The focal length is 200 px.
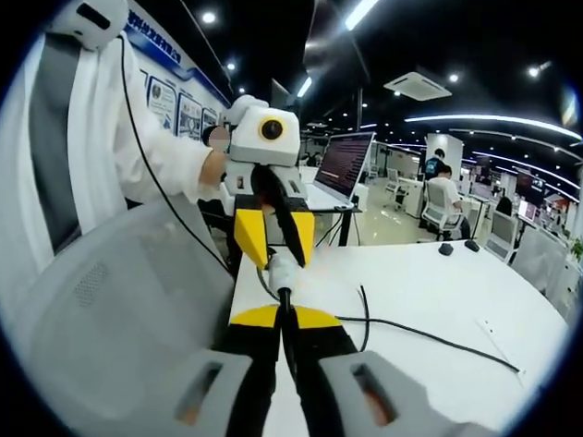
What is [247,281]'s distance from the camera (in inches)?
17.61

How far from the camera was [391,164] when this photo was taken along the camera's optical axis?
18.051 ft

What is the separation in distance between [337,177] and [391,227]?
9.690 ft

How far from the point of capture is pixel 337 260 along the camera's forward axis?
568mm

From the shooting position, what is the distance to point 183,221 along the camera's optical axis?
0.984ft

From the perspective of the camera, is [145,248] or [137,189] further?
[137,189]

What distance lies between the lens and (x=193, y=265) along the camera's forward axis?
0.319m

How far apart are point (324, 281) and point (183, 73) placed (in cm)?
314.9

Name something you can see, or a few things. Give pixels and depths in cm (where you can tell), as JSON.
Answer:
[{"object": "cable", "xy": [283, 297]}, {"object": "gland", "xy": [279, 269], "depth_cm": 12.8}]

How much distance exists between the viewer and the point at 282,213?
0.575 ft

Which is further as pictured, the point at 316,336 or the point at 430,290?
the point at 430,290

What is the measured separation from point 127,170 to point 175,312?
24.5cm

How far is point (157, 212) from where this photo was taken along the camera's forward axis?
263 mm

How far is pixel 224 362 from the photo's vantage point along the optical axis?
0.163ft

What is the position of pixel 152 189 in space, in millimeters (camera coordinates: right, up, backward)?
(-230, 48, -261)

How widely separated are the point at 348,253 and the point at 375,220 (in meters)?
3.208

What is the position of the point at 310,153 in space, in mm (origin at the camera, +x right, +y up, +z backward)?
(515, 1713, -4946)

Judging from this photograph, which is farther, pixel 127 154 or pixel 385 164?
pixel 385 164
